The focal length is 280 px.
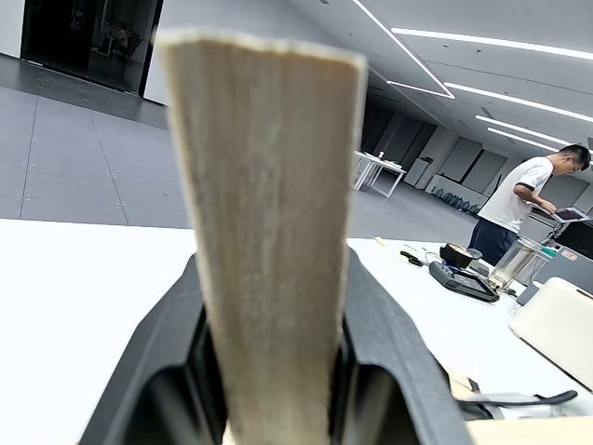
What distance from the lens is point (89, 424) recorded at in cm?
4.5

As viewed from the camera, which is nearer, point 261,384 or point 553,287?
point 261,384

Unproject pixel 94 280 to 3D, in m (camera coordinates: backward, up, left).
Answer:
(-0.333, -0.070, 0.242)

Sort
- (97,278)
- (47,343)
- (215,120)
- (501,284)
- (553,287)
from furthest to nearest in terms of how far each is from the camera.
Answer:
(501,284) > (553,287) > (97,278) > (47,343) > (215,120)

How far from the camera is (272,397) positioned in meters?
0.063

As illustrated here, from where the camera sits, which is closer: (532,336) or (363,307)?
(363,307)

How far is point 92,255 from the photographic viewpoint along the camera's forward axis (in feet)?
1.212

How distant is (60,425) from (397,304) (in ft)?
0.904

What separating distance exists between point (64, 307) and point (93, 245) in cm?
12.1

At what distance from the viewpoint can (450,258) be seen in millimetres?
978

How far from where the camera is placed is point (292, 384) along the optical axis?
6.2 centimetres

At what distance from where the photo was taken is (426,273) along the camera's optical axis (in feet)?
2.931

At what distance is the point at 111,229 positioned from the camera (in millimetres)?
434

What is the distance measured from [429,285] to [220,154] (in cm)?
87.0

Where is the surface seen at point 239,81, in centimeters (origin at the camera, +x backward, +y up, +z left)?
(-4.4, 2.2, 0.9)

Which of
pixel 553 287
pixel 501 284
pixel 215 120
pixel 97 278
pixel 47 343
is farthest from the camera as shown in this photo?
pixel 501 284

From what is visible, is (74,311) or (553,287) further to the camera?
(553,287)

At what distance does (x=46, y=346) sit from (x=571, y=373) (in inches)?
38.41

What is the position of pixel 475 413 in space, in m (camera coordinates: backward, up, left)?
(-0.371, -0.257, -0.240)

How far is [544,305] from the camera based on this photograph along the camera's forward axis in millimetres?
696

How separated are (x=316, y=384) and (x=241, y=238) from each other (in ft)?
0.123

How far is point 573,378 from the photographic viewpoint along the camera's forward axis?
2.091 ft

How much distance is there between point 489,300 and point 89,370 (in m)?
1.011
